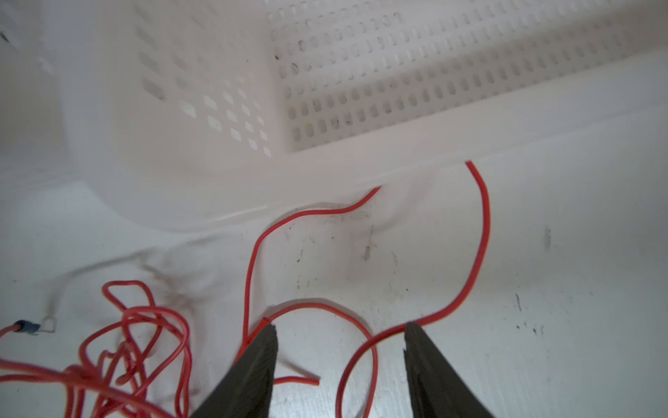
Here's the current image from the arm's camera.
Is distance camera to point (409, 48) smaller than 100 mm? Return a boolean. False
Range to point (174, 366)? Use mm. 158 mm
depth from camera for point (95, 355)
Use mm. 163 mm
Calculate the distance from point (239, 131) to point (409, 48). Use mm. 139 mm
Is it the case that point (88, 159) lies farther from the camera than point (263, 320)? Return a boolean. False
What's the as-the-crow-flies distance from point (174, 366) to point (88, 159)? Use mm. 145 mm
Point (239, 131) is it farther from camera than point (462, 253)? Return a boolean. False
